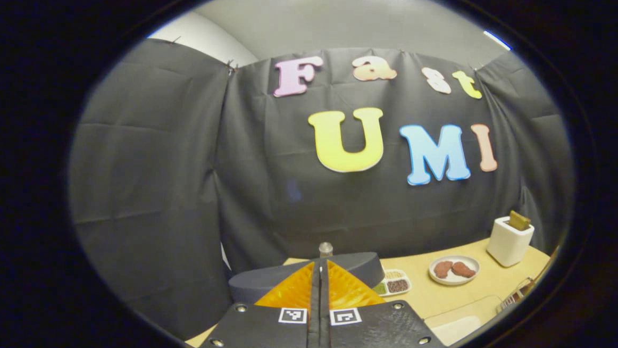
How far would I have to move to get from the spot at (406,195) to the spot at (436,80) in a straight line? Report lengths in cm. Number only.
85.2

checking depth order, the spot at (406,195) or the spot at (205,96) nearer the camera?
spot at (406,195)

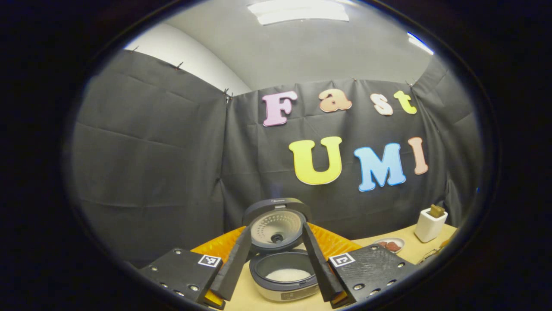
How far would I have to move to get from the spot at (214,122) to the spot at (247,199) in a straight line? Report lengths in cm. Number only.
74.0

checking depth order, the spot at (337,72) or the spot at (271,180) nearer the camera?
spot at (271,180)

